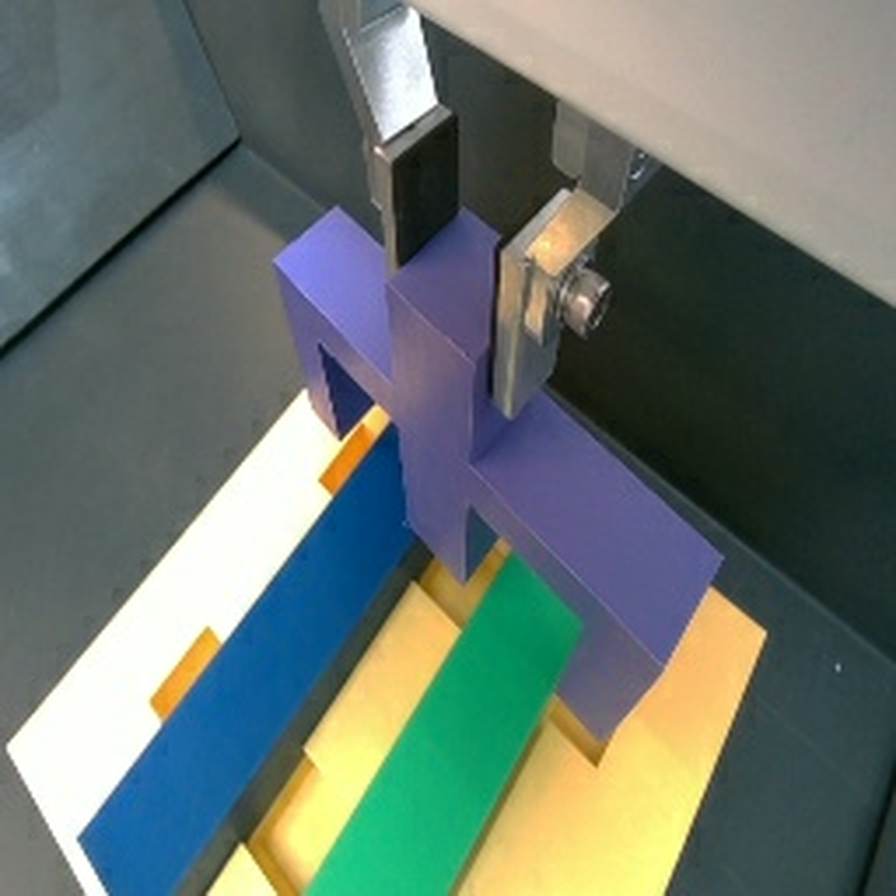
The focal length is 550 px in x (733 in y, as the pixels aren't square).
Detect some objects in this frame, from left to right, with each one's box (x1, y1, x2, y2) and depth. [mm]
- blue block: [80, 430, 413, 896]; 194 mm
- green block: [308, 556, 581, 896]; 186 mm

